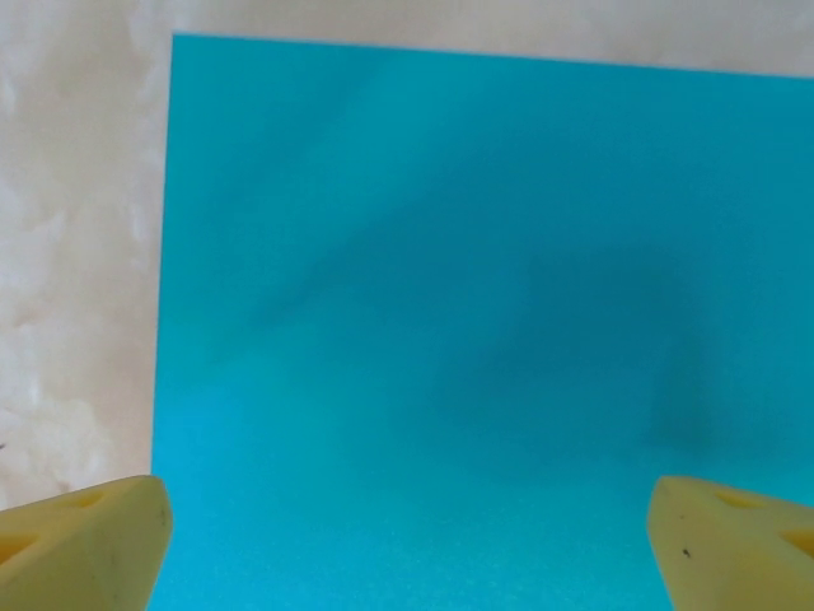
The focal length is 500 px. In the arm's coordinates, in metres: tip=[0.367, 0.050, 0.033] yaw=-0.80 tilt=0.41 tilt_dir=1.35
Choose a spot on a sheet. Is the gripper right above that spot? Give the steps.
Sheet: at (458, 331)
Spot straight below the gripper: (433, 452)
Gap right in the picture: about 0.005 m
Gap up in the picture: about 0.028 m
Picture right, in the arm's axes = (cos(yaw), sin(yaw)) = (cos(-0.80), sin(-0.80)) = (0.697, -0.717)
Picture up, in the arm's axes = (-sin(yaw), cos(yaw)) = (0.717, 0.697)
Move = gap right * picture right + gap up * picture up = 0.005 * (0.697, -0.717) + 0.028 * (0.717, 0.697) = (0.024, 0.016) m
Target = tip + move = (0.367, 0.050) + (0.024, 0.016) = (0.391, 0.066) m
Distance to move = sqrt(0.024^2 + 0.016^2) = 0.029 m
Lined up (within 0.02 m)? 0.029 >= 0.02, so no
